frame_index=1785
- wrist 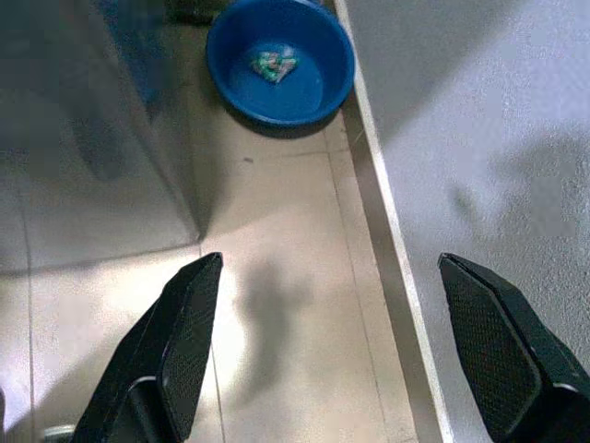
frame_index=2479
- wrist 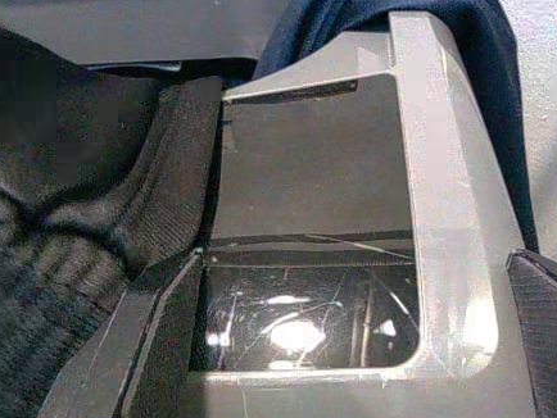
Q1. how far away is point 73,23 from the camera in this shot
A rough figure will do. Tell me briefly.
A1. Somewhere near 16 inches.

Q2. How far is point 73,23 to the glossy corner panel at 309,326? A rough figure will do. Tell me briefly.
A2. 15 inches

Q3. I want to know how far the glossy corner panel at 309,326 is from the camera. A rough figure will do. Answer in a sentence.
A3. I'd estimate 4 inches.

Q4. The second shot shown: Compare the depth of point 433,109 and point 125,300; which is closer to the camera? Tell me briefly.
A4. Point 125,300, by the look of it.

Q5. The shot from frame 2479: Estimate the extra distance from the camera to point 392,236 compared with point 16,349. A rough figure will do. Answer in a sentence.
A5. I'd say 1 inch.

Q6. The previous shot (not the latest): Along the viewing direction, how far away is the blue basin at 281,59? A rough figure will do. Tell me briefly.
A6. Estimated at 32 inches.

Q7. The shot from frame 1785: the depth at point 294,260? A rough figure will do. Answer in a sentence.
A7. It's roughly 28 inches from the lens.

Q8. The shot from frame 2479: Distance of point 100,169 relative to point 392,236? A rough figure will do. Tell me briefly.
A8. ~3 inches

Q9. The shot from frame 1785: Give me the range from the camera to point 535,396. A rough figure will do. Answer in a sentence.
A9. I'd estimate 3 inches.

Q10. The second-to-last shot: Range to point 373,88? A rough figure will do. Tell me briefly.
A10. Depth: 27 inches.

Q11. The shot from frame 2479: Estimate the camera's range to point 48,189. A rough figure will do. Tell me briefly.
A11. Close to 5 inches.

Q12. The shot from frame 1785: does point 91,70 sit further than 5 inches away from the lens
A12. yes

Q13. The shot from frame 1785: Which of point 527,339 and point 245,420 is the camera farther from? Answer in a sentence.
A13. The farther one is point 245,420.

